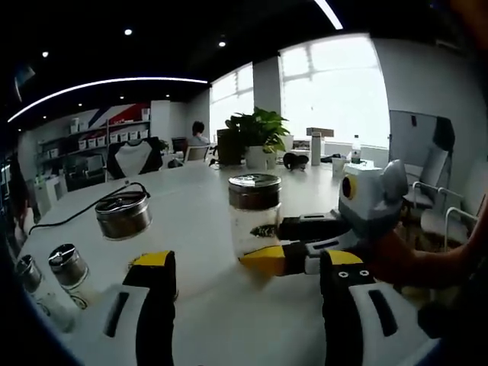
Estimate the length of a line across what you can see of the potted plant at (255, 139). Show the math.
Actual size ≈ 28.8 cm
Edges: (239, 148), (282, 126)
Size in pixels = sqrt((282 - 239)^2 + (148 - 126)^2) = 48 px
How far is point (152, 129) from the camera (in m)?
4.047
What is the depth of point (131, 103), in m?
3.530
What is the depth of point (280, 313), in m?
0.121
